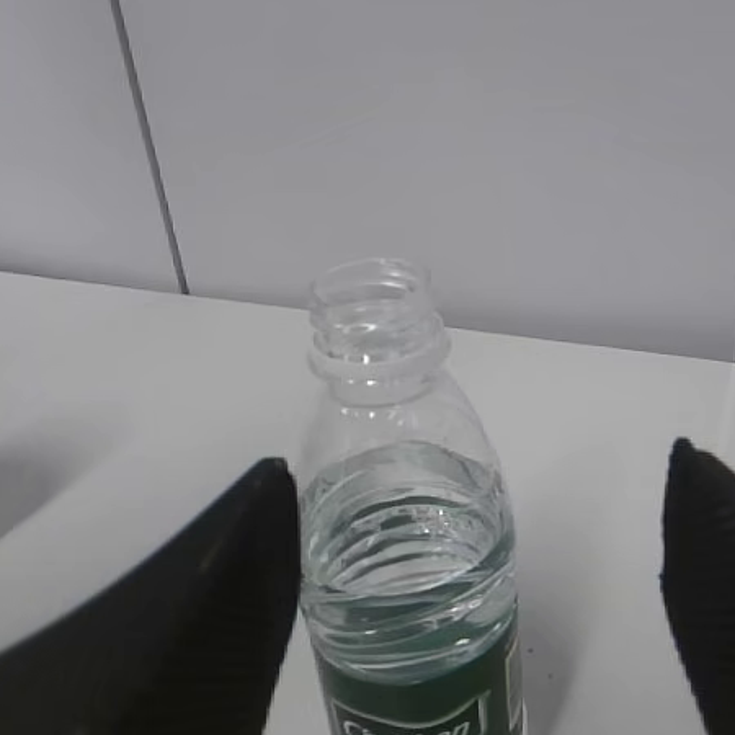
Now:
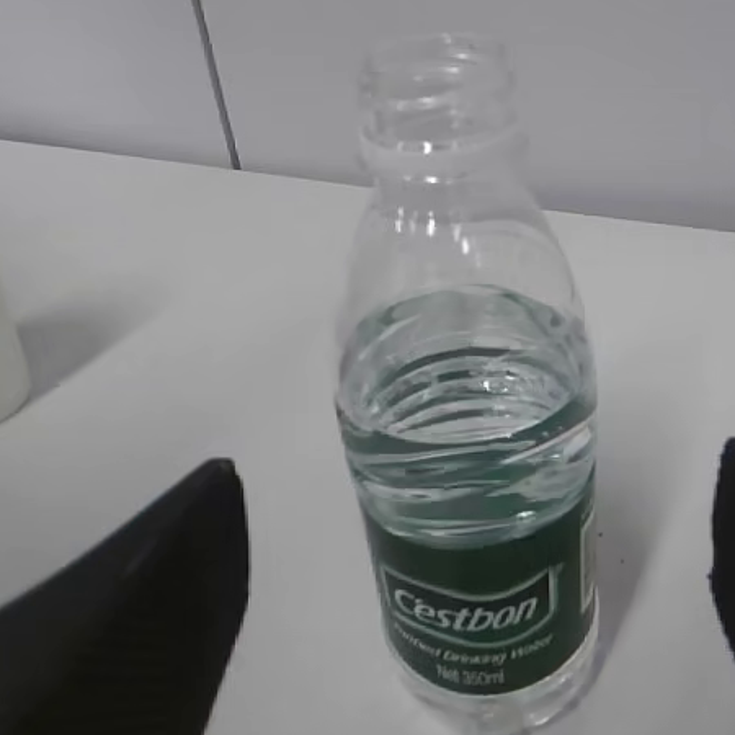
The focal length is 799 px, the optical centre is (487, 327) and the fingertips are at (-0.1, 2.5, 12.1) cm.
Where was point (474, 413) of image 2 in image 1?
[414, 556]
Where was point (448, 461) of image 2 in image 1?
[392, 602]
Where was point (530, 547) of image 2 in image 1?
[463, 677]
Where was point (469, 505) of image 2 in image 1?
[411, 640]
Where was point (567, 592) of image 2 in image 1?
[495, 715]
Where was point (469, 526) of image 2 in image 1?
[411, 659]
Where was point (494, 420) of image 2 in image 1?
[432, 562]
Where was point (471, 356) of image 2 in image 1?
[409, 505]
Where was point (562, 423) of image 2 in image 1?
[491, 565]
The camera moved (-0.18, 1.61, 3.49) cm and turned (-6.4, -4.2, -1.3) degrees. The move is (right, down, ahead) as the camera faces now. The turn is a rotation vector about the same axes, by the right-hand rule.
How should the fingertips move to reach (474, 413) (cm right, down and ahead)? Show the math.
Same point in image 1: (414, 556)
Lens distortion: small
With the camera's turn undone = (414, 556) rotated by (6.4, 4.2, 1.3) degrees = (470, 460)
Shift in y = 460 - 413 = 47 px
Pixels from centre = 460 - 327 = 133 px
Depth = (focal length * move down - pixels from centre * move ahead) / shift = (799 * 1.61 - 133 * 3.49) / 47 = (1286.39 - 464.17) / 47 = 822.22 / 47 = 17.5 cm
Right of the camera = (x - centre x) * depth / focal length = (474 - 487) * 17.5 / 799 = -0.3 cm
Down from the camera = (y - centre y) * depth / focal length = (413 - 327) * 17.5 / 799 = 1.9 cm
From the fingertips = (right, down, depth) - fingertips = (-0.3, 1.9, 17.5) - (-0.1, 2.5, 12.1) = (-0.2, -0.6, 5.4) cm
Between the fingers? no
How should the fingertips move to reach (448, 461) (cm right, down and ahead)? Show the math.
Same point in image 1: (392, 602)
Lens distortion: small
With the camera's turn undone = (392, 602) rotated by (6.4, 4.2, 1.3) degrees = (448, 503)
Shift in y = 503 - 461 = 42 px
Pixels from centre = 503 - 327 = 176 px
Depth = (focal length * move down - pixels from centre * move ahead) / shift = (799 * 1.61 - 176 * 3.49) / 42 = (1286.39 - 614.24) / 42 = 672.15 / 42 = 16.0 cm
Right of the camera = (x - centre x) * depth / focal length = (448 - 487) * 16.0 / 799 = -0.8 cm
Down from the camera = (y - centre y) * depth / focal length = (461 - 327) * 16.0 / 799 = 2.7 cm
From the fingertips = (right, down, depth) - fingertips = (-0.8, 2.7, 16.0) - (-0.1, 2.5, 12.1) = (-0.7, 0.2, 3.9) cm
Between the fingers? no
